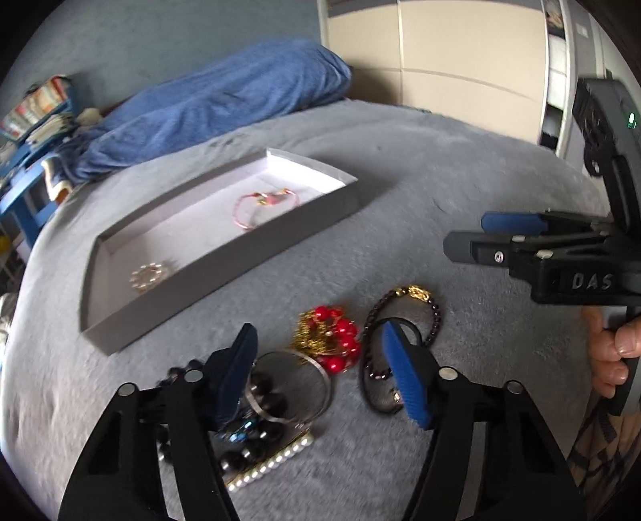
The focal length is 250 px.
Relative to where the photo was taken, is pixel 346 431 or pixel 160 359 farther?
pixel 160 359

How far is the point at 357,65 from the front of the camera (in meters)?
1.33

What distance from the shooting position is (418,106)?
118.8 centimetres

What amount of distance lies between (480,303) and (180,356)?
0.727ft

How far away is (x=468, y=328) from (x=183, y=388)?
6.46 inches

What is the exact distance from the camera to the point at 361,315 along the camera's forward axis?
162 mm

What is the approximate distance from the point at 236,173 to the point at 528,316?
0.38m

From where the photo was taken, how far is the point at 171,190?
280 millimetres

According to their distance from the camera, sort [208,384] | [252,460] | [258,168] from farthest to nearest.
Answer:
[258,168] > [252,460] > [208,384]

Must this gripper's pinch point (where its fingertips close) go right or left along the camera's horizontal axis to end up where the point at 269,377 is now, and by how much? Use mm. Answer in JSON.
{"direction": "left", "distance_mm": 30}

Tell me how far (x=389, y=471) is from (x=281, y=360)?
0.303 ft

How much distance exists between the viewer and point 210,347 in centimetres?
15.3

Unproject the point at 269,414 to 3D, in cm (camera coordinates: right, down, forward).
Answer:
(-2.7, 7.8, 11.0)

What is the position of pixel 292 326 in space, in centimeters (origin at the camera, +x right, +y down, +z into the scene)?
(-1.9, 4.1, 16.1)

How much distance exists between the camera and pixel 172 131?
0.70m

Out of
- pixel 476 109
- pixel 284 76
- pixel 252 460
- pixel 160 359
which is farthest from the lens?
pixel 476 109

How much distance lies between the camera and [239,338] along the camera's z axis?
93 millimetres

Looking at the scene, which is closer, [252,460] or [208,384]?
[208,384]

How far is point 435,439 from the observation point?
1.86 inches

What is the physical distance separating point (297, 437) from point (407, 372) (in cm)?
7.2

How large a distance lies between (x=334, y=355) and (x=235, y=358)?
0.07m

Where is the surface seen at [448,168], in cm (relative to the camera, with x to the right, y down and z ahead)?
(20.3, -15.5, 33.5)

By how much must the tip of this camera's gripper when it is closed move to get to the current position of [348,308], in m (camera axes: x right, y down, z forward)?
(0.019, -0.005, 0.038)

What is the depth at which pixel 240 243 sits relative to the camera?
0.18m

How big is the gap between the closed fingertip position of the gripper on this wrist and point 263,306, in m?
0.06

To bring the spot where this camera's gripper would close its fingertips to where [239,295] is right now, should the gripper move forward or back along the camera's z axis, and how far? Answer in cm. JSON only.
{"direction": "forward", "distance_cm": 5.5}

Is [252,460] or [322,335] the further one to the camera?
[322,335]
